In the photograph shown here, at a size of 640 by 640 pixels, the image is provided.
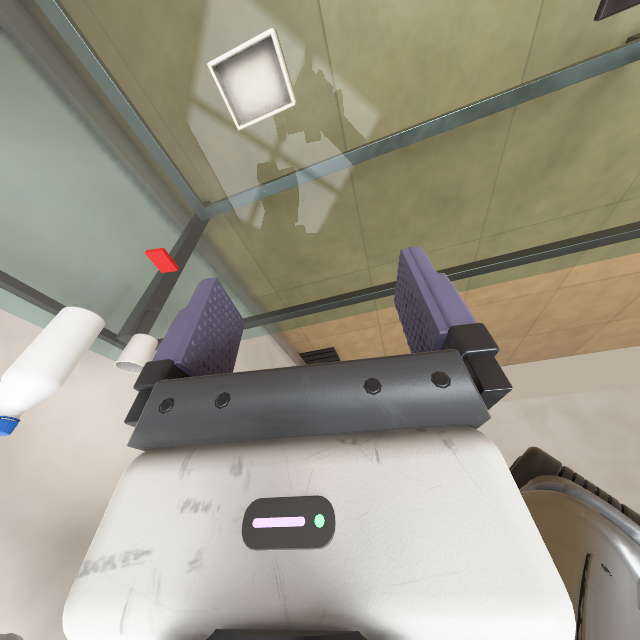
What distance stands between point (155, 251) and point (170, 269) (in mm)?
33

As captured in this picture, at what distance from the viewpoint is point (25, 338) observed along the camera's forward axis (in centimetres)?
51.4

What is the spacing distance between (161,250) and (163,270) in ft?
0.125

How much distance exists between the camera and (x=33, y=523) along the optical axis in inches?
18.47

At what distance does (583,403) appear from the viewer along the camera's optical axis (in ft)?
10.137

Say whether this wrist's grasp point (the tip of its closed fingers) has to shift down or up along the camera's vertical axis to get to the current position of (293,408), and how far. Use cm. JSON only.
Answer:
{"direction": "down", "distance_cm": 4.1}

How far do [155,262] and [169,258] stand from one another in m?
0.023

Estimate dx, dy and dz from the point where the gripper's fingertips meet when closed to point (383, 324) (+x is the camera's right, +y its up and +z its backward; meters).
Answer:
(0.504, -0.052, -1.660)

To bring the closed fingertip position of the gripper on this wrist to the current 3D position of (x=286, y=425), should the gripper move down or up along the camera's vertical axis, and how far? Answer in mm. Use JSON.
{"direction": "down", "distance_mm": 44}

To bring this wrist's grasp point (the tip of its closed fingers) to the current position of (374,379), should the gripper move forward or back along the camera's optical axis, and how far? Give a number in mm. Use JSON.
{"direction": "back", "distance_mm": 67}

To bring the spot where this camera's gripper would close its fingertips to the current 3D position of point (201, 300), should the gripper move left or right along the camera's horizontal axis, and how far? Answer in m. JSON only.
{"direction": "left", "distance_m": 0.052}

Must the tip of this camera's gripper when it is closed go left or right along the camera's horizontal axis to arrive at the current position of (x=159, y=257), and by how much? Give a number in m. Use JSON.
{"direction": "left", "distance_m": 0.233}

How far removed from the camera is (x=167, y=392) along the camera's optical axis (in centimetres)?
7.1

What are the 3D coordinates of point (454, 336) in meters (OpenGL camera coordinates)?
(0.044, -0.005, -0.074)

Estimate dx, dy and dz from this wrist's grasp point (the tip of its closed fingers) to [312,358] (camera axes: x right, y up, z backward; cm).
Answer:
(-6.6, -37.9, -201.1)

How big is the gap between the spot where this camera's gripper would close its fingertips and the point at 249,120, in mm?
208

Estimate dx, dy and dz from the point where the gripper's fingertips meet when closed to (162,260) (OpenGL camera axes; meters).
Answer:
(-0.231, 0.072, -0.211)

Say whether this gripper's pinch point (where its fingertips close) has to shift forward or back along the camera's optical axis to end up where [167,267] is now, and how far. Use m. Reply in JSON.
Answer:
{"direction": "forward", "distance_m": 0.221}

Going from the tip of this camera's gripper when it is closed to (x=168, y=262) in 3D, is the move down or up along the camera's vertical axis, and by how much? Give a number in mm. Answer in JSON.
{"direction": "up", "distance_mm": 70}

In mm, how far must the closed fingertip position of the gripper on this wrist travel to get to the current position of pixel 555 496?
212
